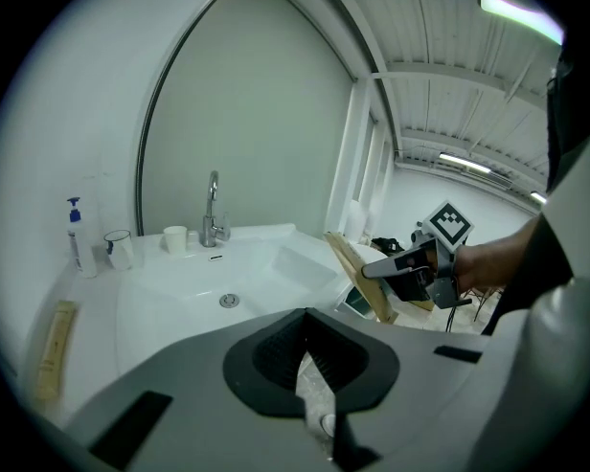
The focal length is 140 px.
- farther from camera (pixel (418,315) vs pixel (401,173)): pixel (401,173)
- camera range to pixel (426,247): 17.0 centimetres
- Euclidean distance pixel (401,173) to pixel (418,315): 386.0 centimetres
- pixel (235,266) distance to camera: 52.4 centimetres
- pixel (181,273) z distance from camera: 38.4 centimetres
